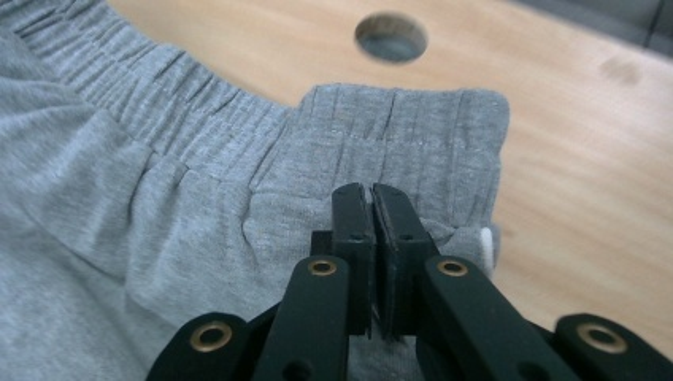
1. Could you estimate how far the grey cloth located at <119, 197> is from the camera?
About 156 millimetres.
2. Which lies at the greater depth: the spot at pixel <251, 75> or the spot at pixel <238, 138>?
The spot at pixel <251, 75>.
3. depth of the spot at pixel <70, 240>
About 144 millimetres.
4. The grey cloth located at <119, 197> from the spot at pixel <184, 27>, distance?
About 133 millimetres.
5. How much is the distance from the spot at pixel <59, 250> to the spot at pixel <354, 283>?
About 142 millimetres.
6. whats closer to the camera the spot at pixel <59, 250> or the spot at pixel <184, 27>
The spot at pixel <59, 250>.
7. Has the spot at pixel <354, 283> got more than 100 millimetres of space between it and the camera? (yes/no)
No.
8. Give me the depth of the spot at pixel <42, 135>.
About 165 millimetres.
